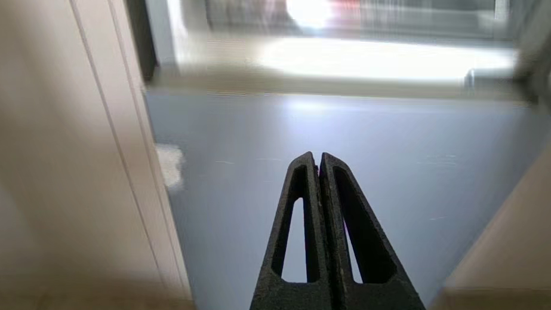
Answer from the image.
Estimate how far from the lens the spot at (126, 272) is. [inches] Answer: 40.2 inches.
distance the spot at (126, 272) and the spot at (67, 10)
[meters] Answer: 0.703 meters.
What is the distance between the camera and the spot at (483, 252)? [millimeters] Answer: 955 millimeters.
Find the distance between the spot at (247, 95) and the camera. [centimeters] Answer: 54.5 centimeters.
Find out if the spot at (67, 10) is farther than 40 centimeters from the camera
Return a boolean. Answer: True
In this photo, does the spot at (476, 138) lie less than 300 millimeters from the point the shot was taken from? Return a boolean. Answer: False
